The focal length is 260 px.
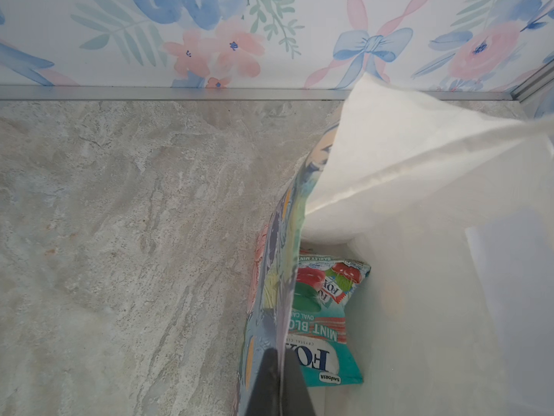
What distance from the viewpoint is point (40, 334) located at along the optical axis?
0.890 feet

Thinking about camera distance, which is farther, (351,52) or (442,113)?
(351,52)

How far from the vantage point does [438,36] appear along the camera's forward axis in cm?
46.1

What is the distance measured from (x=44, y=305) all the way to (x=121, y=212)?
11.7 centimetres

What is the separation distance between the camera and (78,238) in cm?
31.0

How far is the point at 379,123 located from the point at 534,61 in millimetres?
755

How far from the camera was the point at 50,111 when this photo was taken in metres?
0.354

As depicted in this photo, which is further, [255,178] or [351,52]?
[351,52]

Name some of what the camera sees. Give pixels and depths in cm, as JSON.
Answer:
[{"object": "teal mint packet", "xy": [322, 320], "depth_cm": 27.9}]

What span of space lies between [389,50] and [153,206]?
0.467m

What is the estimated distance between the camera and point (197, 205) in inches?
14.03

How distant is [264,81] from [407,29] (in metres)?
0.253

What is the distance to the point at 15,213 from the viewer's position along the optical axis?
304 mm

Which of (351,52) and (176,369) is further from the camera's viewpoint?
(351,52)

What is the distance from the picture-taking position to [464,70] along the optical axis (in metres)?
0.555

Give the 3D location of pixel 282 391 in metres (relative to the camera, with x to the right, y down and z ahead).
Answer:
(0.002, 0.050, 0.074)

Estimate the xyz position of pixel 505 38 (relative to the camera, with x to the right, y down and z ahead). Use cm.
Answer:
(44.8, -31.1, 50.1)

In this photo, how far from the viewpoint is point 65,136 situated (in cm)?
34.7
